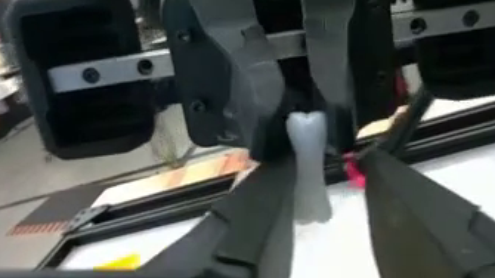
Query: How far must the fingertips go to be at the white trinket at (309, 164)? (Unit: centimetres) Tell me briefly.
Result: Roughly 0.9cm.
